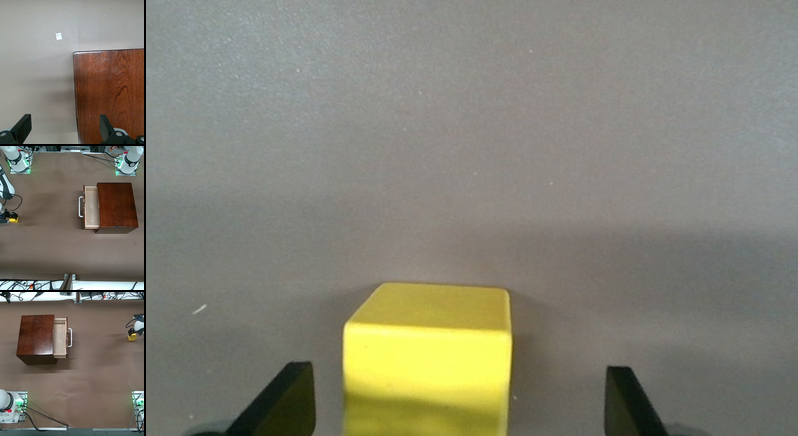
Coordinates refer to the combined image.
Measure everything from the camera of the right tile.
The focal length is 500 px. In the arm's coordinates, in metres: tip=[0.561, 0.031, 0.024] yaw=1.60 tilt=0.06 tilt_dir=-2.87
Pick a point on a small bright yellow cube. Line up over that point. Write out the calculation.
Small bright yellow cube: at (427, 382)
Spot straight below the gripper: (464, 378)
Gap right in the image: about -0.009 m
Gap up in the image: about 0.005 m
Image right, in the arm's axes = (cos(yaw), sin(yaw)) = (cos(1.60), sin(1.60)) = (-0.029, 1.000)
Image up, in the arm's axes = (-sin(yaw), cos(yaw)) = (-1.000, -0.029)
Move = gap right * image right + gap up * image up = -0.009 * (-0.029, 1.000) + 0.005 * (-1.000, -0.029) = (-0.005, -0.009) m
New position = tip + move = (0.561, 0.031) + (-0.005, -0.009) = (0.556, 0.022) m
Distance to move = sqrt((-0.005)^2 + (-0.009)^2) = 0.010 m
Lined up to begin with (within 0.02 m)? 0.010 < 0.02, so yes
